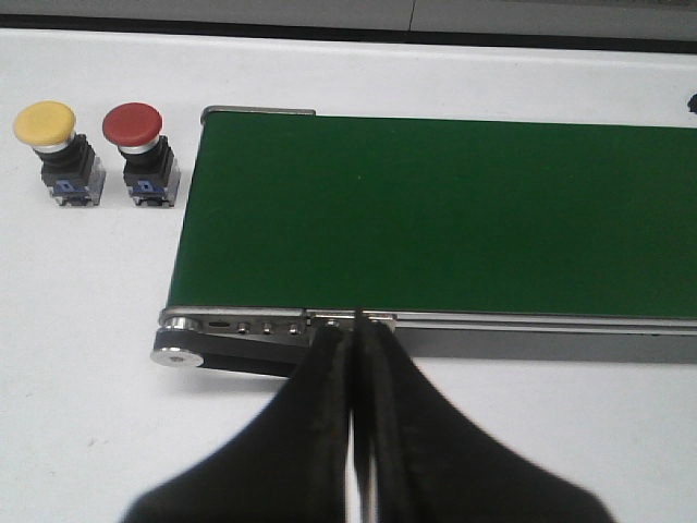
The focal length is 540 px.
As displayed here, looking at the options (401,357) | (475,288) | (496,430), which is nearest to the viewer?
(401,357)

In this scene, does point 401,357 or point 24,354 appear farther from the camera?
point 24,354

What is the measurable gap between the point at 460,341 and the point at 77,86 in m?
0.391

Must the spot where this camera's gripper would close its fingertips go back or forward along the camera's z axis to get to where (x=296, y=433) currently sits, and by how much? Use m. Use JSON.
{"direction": "back", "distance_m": 0.046}

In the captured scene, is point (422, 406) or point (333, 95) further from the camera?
point (333, 95)

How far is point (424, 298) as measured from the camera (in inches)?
12.14

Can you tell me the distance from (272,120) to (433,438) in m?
0.332

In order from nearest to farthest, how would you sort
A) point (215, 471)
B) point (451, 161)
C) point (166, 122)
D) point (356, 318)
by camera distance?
point (215, 471) < point (356, 318) < point (451, 161) < point (166, 122)

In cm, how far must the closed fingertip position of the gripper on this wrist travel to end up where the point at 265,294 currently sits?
19.4

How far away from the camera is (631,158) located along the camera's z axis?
0.374 m

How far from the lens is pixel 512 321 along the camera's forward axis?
0.309m

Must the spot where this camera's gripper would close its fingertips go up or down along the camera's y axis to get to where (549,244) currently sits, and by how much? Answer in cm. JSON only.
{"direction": "up", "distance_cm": 3.0}

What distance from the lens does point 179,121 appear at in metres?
0.464

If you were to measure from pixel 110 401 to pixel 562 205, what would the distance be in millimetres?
312

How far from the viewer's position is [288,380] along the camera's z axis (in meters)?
0.088

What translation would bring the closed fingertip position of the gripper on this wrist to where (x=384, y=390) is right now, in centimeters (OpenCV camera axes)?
(0.6, -1.0, -3.3)

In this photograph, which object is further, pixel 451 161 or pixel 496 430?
pixel 451 161

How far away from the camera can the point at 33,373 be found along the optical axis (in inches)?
13.53

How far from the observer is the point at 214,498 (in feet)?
0.177

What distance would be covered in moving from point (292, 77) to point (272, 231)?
0.733 ft

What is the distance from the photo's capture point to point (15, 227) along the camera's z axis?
1.311 feet

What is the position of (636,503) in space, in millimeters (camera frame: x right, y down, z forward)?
(171, 157, 322)

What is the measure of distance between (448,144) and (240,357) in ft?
0.655

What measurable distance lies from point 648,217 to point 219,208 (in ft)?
0.895

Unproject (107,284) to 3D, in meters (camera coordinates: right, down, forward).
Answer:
(-0.170, 0.032, 0.379)

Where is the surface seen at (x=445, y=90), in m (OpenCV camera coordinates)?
(0.090, -0.138, 0.502)

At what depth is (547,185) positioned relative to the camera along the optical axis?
1.172ft
